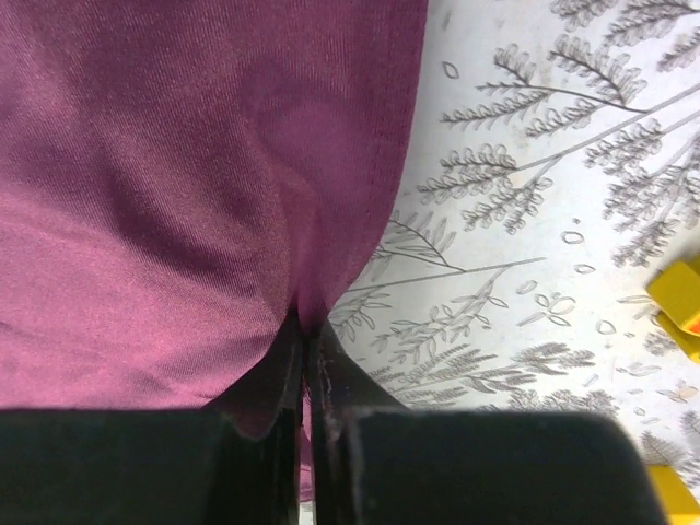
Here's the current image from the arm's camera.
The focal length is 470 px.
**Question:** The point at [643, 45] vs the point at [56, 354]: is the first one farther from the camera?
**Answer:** No.

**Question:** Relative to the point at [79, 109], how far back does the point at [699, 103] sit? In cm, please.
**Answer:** 2.3 cm.

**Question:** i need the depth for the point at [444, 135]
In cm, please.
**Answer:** 11.6 cm.

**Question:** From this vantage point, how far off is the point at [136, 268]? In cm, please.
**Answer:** 12.6 cm.

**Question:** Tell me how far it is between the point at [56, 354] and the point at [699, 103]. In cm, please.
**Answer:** 19.4 cm.

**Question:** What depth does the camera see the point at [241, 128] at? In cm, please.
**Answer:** 10.7 cm.

